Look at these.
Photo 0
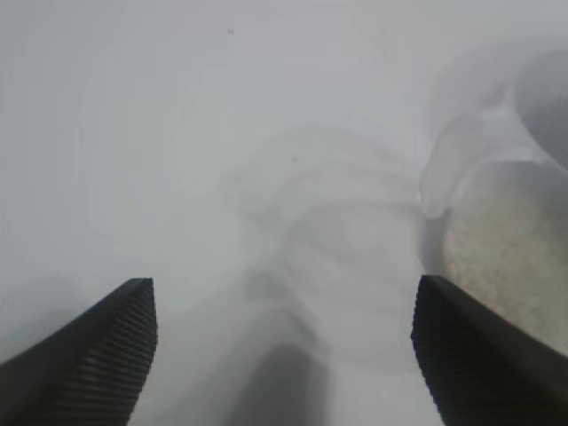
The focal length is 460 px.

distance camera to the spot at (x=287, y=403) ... 6.0 inches
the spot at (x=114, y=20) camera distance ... 11.6 inches
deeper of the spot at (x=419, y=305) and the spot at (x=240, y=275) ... the spot at (x=240, y=275)
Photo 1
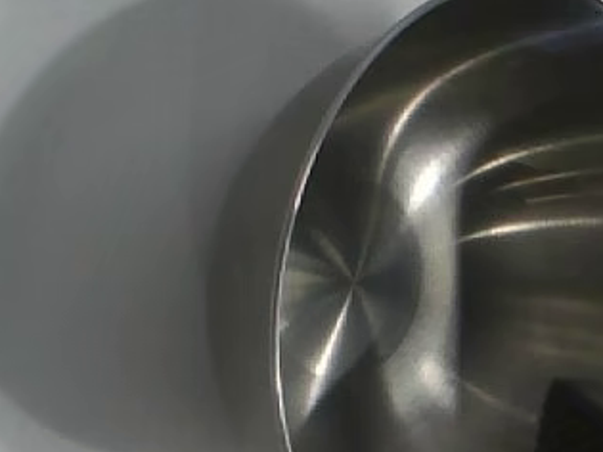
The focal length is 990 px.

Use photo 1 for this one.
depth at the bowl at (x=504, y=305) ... 15.1 inches
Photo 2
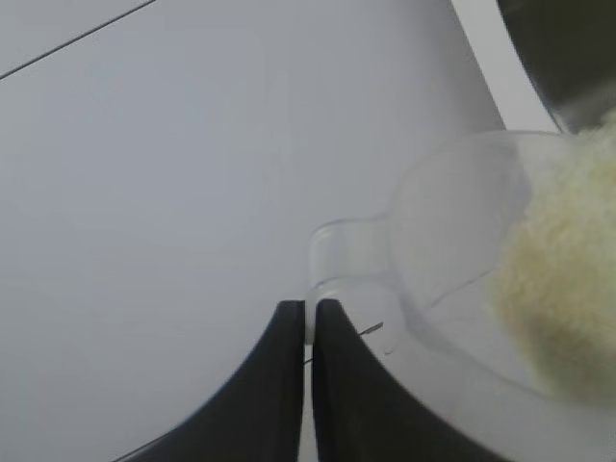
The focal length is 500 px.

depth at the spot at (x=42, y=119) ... 15.9 inches
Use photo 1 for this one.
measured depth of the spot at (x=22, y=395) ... 12.8 inches
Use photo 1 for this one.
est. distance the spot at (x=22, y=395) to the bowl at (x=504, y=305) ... 7.2 inches
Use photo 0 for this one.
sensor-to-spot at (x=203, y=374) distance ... 6.2 inches
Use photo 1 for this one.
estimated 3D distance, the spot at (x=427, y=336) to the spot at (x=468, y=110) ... 3.5 inches
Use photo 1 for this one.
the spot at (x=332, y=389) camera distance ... 14.6 inches
